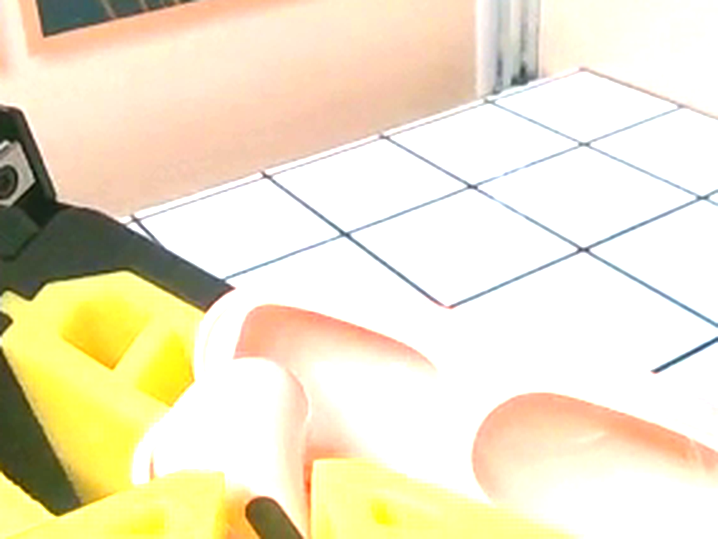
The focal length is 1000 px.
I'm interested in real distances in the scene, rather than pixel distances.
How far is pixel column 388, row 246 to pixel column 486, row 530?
Around 53.4 centimeters
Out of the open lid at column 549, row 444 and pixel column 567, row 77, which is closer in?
The open lid at column 549, row 444
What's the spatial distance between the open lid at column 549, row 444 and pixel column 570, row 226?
Around 53.1 centimeters
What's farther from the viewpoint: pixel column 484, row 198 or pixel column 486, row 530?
Pixel column 484, row 198
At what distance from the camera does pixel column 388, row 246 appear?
Around 61.2 centimeters
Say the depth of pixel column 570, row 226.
Around 62.4 centimeters
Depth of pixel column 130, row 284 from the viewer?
Around 13.5 centimeters
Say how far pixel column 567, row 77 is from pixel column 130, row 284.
Around 73.3 centimeters
